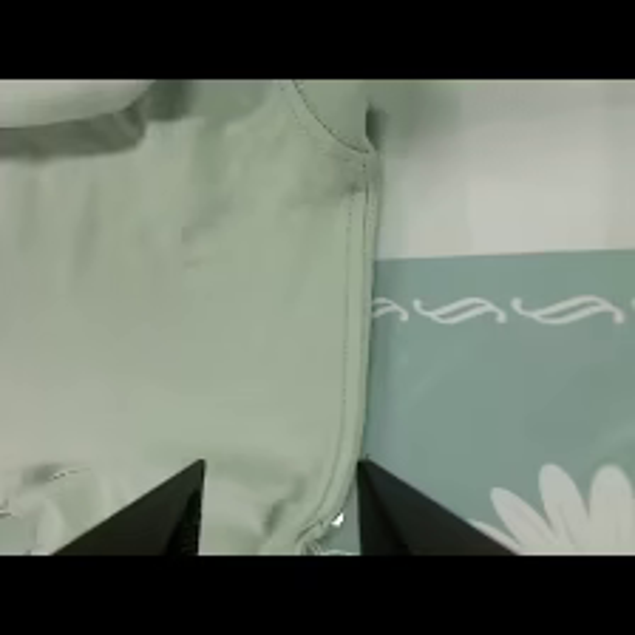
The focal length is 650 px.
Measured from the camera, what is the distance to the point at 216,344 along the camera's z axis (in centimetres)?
30.2

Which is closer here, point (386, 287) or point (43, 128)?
point (386, 287)

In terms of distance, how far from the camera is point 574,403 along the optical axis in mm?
216

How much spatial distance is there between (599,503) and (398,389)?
0.079 metres

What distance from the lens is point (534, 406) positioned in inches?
8.81

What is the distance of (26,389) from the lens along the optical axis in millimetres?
376

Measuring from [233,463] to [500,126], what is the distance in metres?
0.189

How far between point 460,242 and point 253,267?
9.0cm

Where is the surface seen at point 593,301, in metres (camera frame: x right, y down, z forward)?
(0.098, -0.016, 0.201)

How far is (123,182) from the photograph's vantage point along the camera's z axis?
29.6 cm

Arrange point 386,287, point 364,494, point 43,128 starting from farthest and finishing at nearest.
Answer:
point 43,128 → point 386,287 → point 364,494

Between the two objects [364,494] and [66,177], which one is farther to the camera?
[66,177]

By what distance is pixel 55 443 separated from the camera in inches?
14.57

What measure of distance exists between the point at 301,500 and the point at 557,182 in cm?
17.2

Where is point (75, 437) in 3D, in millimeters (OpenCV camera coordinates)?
(-113, 48, 367)

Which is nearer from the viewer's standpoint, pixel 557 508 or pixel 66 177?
pixel 557 508

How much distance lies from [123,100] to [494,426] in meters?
0.199

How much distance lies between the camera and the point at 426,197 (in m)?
0.219

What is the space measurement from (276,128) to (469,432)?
0.438ft

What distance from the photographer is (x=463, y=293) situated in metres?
0.224

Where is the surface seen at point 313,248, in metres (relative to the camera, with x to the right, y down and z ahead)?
(0.015, -0.041, 0.252)

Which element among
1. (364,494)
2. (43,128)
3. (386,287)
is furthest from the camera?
(43,128)

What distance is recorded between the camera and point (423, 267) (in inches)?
9.03
